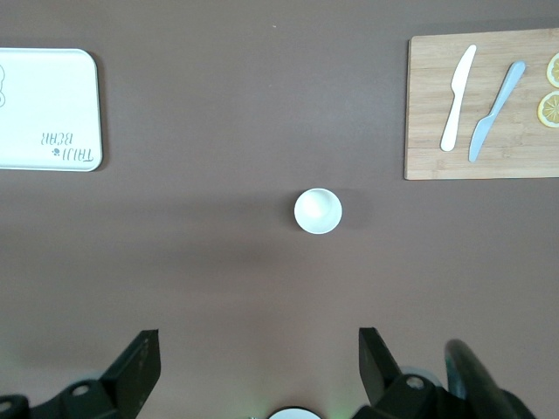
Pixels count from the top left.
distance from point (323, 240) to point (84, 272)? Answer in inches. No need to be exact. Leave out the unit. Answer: 19
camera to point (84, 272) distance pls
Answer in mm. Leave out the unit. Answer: 690
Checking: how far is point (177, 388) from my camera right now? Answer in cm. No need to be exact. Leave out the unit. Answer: 72
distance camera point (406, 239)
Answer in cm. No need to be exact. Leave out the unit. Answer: 63
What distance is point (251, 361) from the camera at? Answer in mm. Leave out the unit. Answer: 700
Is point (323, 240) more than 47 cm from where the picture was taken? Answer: Yes.
